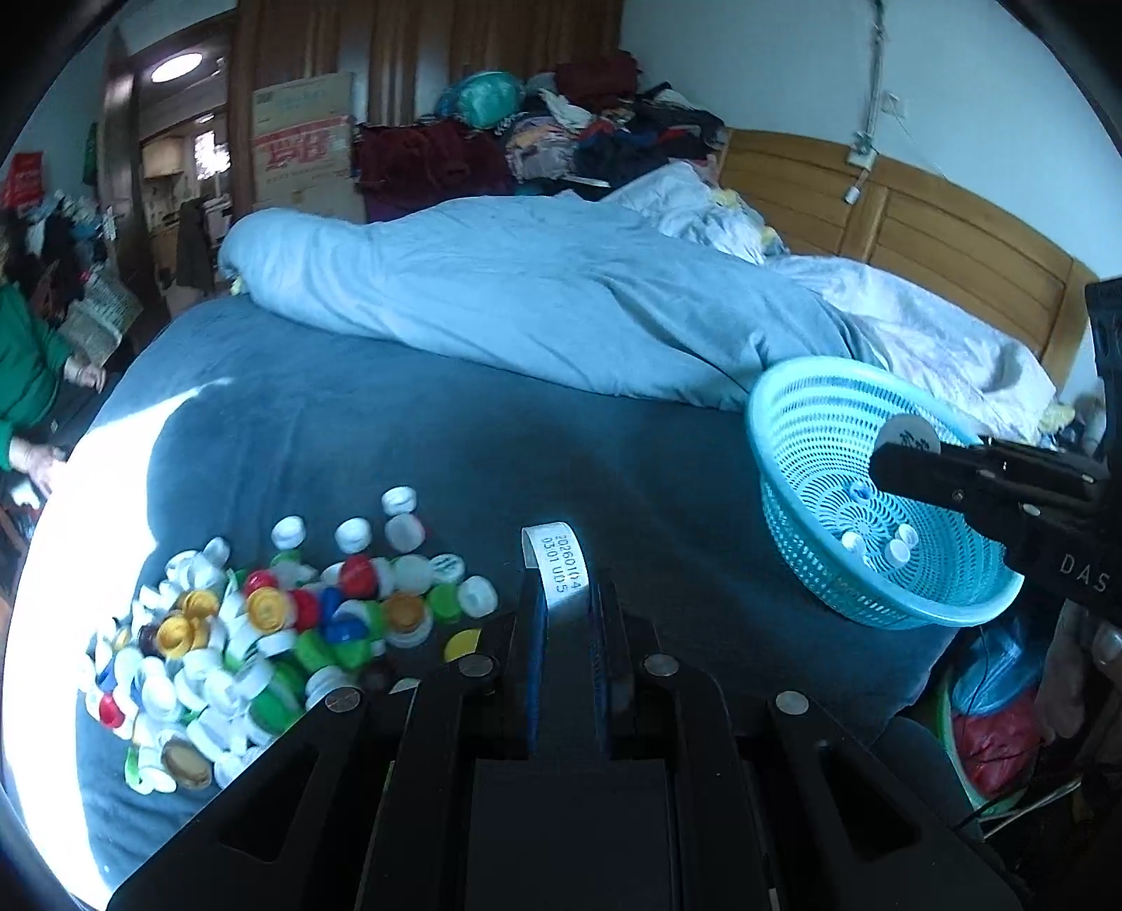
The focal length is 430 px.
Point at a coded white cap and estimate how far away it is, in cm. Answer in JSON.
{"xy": [559, 570], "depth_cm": 11.7}
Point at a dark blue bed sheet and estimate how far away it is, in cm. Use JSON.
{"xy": [491, 456], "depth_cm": 46.0}
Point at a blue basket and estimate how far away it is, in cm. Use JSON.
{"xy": [793, 421], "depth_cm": 44.8}
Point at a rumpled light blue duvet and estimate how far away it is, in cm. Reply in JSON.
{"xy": [562, 302], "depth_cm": 66.0}
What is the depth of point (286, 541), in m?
0.333
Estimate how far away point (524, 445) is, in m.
0.481
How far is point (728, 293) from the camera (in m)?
0.626
